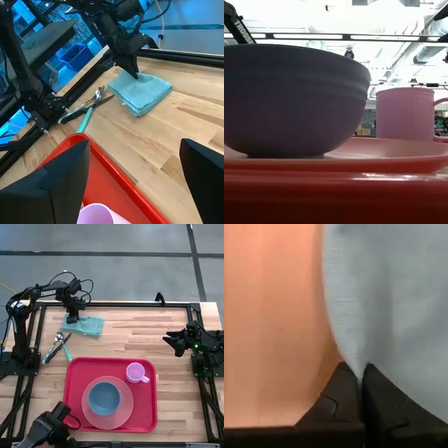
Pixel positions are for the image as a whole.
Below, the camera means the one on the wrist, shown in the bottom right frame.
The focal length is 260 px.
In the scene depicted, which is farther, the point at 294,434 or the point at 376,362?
the point at 376,362

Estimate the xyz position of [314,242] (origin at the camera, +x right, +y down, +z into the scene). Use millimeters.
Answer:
(-9, -38, 105)

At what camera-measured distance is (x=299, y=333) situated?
0.109 metres

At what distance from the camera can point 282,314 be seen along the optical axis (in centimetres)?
10.7

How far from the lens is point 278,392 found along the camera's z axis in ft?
0.362

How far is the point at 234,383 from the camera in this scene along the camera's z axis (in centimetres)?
10.6

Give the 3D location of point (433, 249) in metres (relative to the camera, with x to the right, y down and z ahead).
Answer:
(0.042, -0.037, 0.111)

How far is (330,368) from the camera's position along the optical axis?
0.370 ft

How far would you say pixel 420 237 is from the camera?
0.358ft

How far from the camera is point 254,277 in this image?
103 millimetres

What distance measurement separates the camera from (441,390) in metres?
0.124

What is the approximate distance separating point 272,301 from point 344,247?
0.036m

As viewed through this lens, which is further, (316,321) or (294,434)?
(316,321)

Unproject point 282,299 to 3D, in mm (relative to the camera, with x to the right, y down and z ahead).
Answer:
(-22, -15, 106)

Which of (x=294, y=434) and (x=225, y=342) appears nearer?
(x=294, y=434)

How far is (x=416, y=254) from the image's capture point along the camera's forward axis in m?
0.110

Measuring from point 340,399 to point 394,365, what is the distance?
51 mm

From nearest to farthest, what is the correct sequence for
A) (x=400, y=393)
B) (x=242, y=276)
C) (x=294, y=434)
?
(x=294, y=434), (x=400, y=393), (x=242, y=276)

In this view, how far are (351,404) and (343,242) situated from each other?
64 millimetres

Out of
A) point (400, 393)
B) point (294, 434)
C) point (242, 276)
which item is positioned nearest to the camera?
point (294, 434)

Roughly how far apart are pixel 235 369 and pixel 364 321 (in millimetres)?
56

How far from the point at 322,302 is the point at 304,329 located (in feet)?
0.045
